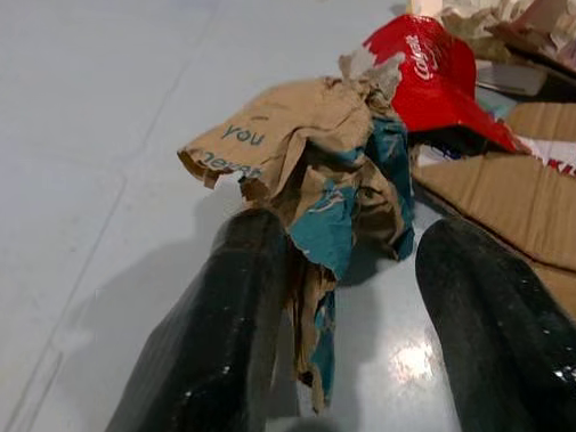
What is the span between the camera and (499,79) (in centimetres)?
27.9

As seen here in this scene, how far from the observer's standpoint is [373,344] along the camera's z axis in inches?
5.43

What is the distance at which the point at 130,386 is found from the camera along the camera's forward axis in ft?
0.218

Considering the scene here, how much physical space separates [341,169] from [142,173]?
8.7 centimetres

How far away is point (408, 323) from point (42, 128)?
16.1 centimetres

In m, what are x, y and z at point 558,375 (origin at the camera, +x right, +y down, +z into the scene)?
(0.035, 0.021, 0.059)

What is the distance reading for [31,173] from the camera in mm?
172

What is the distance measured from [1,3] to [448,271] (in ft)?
0.987

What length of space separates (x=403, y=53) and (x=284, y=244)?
162 mm

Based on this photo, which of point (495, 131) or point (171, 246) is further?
point (495, 131)

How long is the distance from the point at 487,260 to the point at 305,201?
5.2cm

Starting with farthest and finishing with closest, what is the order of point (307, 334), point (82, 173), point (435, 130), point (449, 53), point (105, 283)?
1. point (449, 53)
2. point (435, 130)
3. point (82, 173)
4. point (105, 283)
5. point (307, 334)

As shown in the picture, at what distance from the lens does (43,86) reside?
8.50 inches

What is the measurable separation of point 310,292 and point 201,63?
18.3 cm

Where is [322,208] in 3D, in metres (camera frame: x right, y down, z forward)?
(0.009, -0.002, 0.115)

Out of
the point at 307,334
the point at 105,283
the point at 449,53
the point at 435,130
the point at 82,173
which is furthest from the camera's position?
the point at 449,53

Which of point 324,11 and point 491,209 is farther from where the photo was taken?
point 324,11

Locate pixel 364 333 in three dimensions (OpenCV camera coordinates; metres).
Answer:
(0.023, 0.036, 0.140)

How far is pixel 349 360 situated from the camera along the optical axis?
0.436 ft

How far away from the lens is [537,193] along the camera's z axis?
0.625 feet

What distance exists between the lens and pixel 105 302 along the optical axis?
137mm

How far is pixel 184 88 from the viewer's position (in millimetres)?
233
